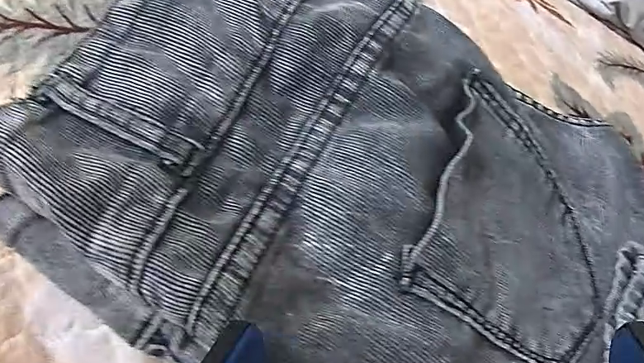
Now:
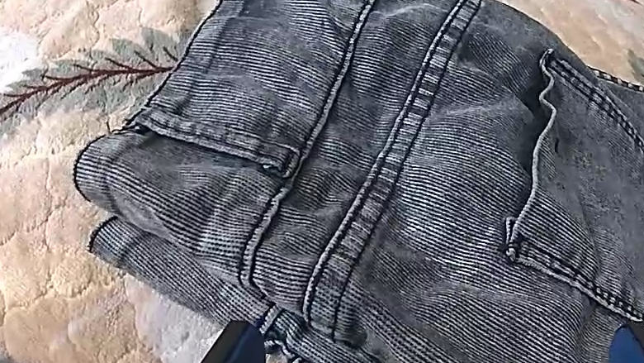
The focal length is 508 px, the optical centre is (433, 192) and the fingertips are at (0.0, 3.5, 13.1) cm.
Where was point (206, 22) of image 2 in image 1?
out of view
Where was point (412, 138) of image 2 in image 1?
[321, 147]
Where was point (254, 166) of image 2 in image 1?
[154, 160]
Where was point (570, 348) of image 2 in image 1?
out of view
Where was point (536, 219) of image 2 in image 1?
[434, 249]
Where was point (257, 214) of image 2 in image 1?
[151, 218]
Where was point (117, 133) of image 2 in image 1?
[21, 103]
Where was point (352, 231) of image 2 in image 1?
[246, 245]
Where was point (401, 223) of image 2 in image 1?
[298, 238]
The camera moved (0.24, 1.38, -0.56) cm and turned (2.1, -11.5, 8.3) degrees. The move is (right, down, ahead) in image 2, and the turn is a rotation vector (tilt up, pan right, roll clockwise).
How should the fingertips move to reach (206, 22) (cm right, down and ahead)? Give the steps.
Match in image 1: out of view, so can't triangulate
Depth by eye ≈ 19.3 cm
Right of the camera ≈ -9.7 cm
Down from the camera ≈ -7.2 cm
From the fingertips = (right, down, depth) - fingertips = (-9.7, -7.2, 19.3) - (0.0, 3.5, 13.1) = (-9.7, -10.7, 6.2) cm
Between the fingers? no
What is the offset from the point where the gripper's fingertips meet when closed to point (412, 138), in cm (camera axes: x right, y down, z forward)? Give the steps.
Match in image 1: (321, 147)
Lens distortion: small
Without the rotation = (321, 147) rotated by (-2.1, 11.5, -8.3) degrees = (421, 175)
Shift in y = 175 - 138 = 37 px
Pixels from centre = 175 - 192 = -17 px
Depth = (focal length × move down - pixels from centre × move ahead) / shift = (508 × 1.38 - (-17) × (-0.56)) / 37 = (701.04 - 9.52) / 37 = 691.52 / 37 = 18.7 cm
Right of the camera = (x - centre x) × depth / focal length = (412 - 433) × 18.7 / 508 = -0.8 cm
Down from the camera = (y - centre y) × depth / focal length = (138 - 192) × 18.7 / 508 = -2.0 cm
From the fingertips = (right, down, depth) - fingertips = (-0.8, -2.0, 18.7) - (0.0, 3.5, 13.1) = (-0.8, -5.5, 5.6) cm
Between the fingers? no
